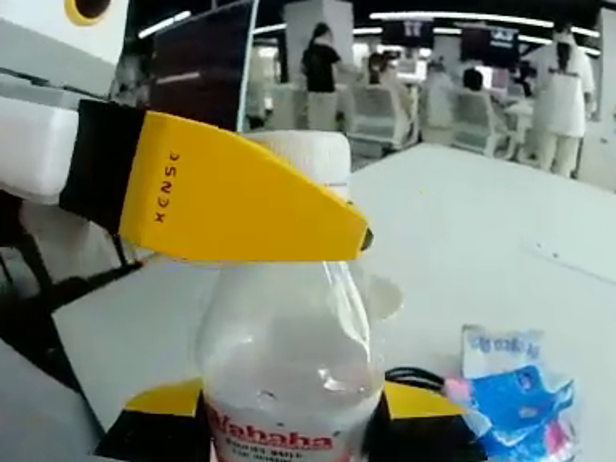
What's the depth of the spot at (320,358) in this frame? No need to be exact.
Answer:
About 7 centimeters.
Is the spot at (284,222) or the spot at (243,76) the nearer one?
Answer:
It's the spot at (284,222).
camera to the spot at (275,198) distance pls
No need to be exact.
Answer:
About 6 centimeters from the camera.
Distance between the spot at (275,198) and the spot at (372,260) please
No need to be exact.
Answer:
Somewhere around 44 centimeters.
Find the distance between the spot at (372,260) and the camera. No need to be exact.
Answer:
48 centimeters.
